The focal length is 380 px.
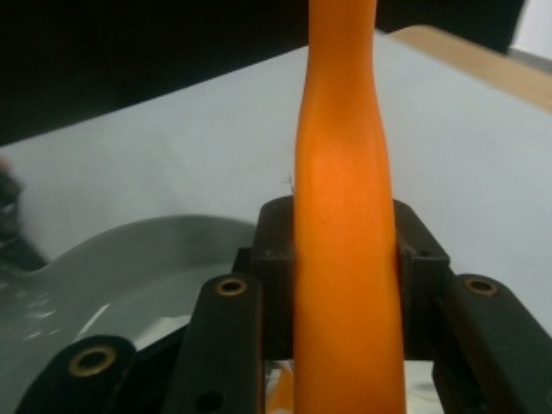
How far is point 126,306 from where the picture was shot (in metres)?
0.23

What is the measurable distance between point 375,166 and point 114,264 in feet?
0.68

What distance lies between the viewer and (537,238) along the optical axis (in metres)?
0.23

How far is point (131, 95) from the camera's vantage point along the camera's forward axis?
3.306 feet

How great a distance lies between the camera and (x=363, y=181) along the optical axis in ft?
0.28

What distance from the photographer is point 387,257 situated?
0.08 m

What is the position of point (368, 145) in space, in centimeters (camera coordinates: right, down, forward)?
(2.2, -1.4, 8.7)

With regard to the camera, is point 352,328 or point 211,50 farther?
point 211,50

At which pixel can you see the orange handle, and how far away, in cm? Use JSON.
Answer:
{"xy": [345, 199], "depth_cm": 8.3}

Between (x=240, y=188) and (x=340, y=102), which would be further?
(x=240, y=188)

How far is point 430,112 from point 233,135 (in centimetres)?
18.0

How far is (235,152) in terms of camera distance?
1.066 ft

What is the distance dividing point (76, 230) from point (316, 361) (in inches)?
10.24

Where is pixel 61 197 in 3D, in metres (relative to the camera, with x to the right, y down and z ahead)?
(-0.172, -0.008, 0.311)

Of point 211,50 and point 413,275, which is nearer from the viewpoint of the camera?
point 413,275

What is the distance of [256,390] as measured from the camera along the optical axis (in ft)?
0.16

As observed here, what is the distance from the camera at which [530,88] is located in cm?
37.6

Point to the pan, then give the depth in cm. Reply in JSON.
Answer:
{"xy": [123, 259], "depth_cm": 24.8}
